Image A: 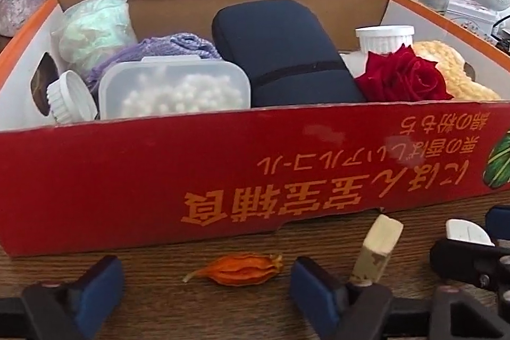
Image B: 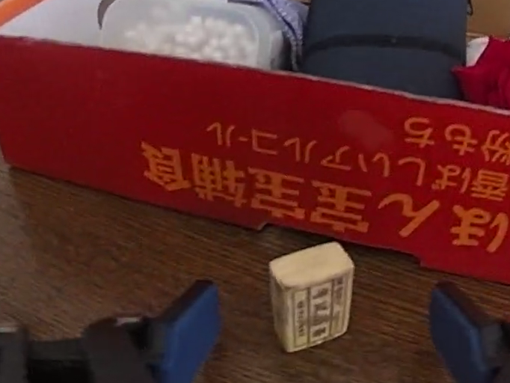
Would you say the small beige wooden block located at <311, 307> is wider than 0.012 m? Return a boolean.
true
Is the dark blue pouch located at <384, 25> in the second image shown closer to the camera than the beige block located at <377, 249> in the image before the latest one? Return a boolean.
false
